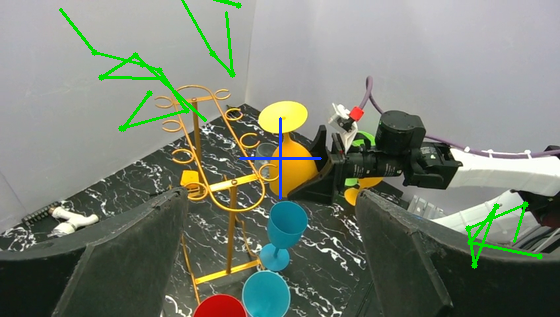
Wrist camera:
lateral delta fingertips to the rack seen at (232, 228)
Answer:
0.071 meters to the left
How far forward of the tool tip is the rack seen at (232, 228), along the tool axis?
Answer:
0.148 meters
